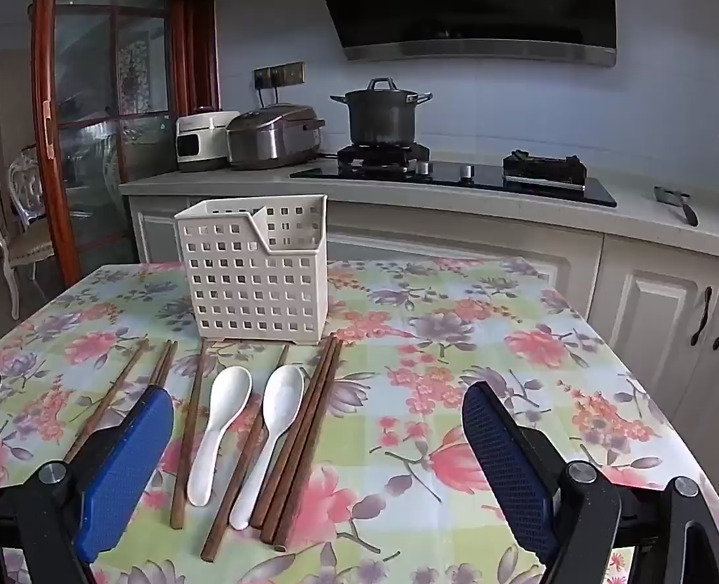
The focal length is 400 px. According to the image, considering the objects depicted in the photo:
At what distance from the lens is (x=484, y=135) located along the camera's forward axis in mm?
1243

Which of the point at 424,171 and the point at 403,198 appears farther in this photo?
the point at 424,171

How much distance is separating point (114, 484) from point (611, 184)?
4.080 feet

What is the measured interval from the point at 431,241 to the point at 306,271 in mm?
518

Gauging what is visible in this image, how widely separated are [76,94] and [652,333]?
1966mm

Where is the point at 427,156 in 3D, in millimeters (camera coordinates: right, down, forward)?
(209, -405, 1157)

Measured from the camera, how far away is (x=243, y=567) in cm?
19.5

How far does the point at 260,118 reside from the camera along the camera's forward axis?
1.20m

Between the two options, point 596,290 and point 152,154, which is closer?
point 596,290

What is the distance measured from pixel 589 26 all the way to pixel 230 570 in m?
1.34

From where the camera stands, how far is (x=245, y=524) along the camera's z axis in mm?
222

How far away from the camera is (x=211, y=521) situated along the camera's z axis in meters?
0.23

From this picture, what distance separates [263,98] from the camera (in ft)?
5.13

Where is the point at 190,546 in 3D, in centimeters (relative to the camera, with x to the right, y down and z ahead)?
(-10.3, 16.4, 20.4)

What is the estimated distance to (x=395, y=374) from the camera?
1.264 feet

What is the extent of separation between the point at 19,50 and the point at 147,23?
3.69 m

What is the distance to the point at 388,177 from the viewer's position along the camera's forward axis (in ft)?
3.17

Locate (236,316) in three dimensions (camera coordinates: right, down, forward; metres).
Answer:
(-0.132, 0.027, 0.423)

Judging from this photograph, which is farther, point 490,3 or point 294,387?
point 490,3

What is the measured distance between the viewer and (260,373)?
38.5 cm

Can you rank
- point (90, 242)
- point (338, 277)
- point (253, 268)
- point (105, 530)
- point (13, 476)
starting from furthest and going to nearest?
point (90, 242) → point (338, 277) → point (253, 268) → point (13, 476) → point (105, 530)

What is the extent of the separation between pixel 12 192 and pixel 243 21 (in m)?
2.55

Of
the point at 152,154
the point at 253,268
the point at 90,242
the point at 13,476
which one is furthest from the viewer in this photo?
the point at 152,154
